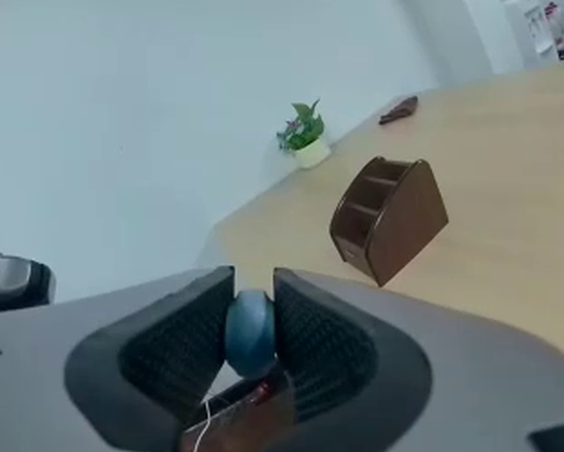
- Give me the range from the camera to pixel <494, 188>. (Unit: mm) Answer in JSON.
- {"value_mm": 409}
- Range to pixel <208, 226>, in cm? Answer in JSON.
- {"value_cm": 97.0}
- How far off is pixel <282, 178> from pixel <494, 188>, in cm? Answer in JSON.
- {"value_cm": 72.7}
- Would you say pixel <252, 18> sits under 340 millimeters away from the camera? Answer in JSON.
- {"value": false}
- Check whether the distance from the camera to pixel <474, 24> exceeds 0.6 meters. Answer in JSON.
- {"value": true}
